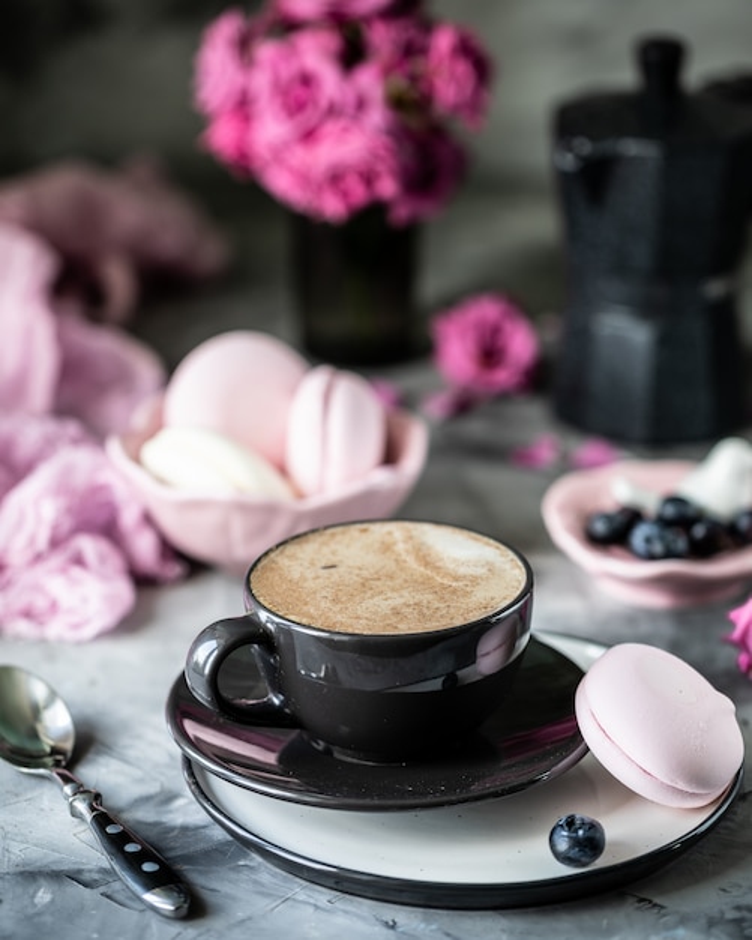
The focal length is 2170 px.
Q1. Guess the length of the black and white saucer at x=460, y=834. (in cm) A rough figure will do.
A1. Approx. 15 cm

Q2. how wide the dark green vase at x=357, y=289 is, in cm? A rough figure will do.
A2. Approx. 7 cm

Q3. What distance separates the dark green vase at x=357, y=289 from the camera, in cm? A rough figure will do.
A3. Approx. 114 cm

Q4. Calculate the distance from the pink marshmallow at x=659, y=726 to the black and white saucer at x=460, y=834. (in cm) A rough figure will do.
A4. Approx. 7 cm

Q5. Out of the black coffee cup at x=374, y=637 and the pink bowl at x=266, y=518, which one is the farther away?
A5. The pink bowl

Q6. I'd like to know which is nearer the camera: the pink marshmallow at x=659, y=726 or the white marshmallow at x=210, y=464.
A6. The pink marshmallow

